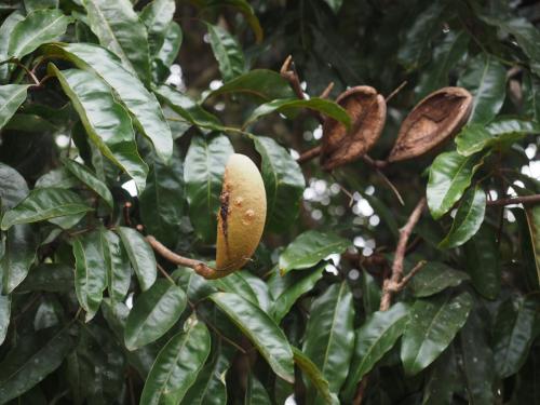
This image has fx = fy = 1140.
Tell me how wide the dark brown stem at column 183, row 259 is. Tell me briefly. Looks like 9 mm.
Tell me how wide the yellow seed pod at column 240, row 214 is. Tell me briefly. Looks like 43 mm.
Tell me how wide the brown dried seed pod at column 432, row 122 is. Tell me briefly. Looks like 56 mm.
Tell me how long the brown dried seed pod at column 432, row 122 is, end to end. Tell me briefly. around 130 mm
